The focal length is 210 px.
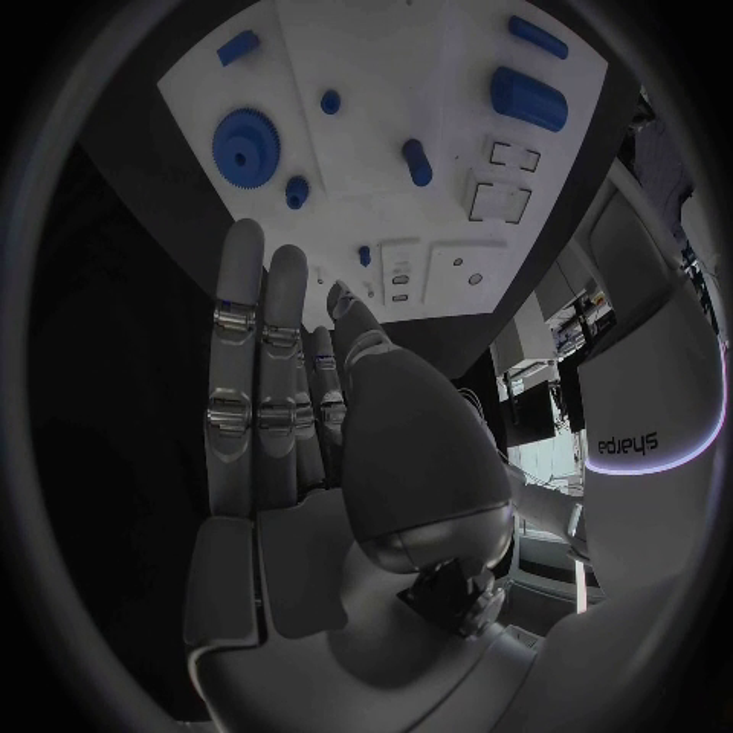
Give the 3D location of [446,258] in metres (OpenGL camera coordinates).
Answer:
(0.113, 0.116, -0.248)

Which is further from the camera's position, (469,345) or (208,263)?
(469,345)

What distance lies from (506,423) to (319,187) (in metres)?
1.972

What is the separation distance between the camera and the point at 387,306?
0.334m

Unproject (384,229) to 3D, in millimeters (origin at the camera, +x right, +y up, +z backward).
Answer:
(25, 128, -220)

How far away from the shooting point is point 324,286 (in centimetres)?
29.6

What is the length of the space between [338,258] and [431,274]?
0.132m

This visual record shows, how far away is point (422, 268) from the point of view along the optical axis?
0.888 ft

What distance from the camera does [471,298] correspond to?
1.068 feet

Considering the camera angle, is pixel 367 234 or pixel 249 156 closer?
pixel 249 156

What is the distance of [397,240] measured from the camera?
23.2cm

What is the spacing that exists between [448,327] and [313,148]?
0.379 meters

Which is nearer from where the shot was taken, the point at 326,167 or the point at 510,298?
the point at 326,167

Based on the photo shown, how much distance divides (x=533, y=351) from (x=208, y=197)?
1.800m

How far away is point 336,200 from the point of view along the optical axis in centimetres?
18.5

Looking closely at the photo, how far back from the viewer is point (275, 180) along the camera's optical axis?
15.8cm

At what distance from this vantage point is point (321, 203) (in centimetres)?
18.7
